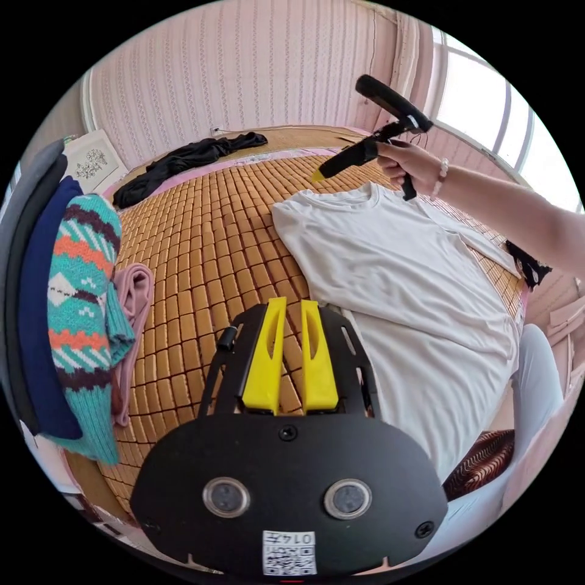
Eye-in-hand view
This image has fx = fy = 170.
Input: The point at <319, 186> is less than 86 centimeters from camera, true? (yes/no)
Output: Yes.
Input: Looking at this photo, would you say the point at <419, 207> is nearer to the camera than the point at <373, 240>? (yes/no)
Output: No.
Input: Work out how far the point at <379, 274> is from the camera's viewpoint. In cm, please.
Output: 23.0 centimeters.
